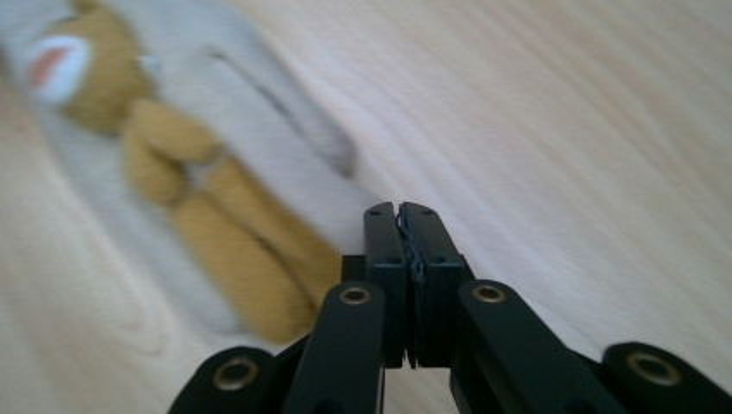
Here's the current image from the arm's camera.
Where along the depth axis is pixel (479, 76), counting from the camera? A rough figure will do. 19 cm
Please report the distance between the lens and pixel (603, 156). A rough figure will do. 18 cm
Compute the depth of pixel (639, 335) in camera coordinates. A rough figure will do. 15 cm
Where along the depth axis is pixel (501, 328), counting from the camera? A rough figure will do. 6 cm
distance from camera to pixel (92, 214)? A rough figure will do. 16 cm
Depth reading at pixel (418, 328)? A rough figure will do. 8 cm
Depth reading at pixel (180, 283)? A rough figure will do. 14 cm
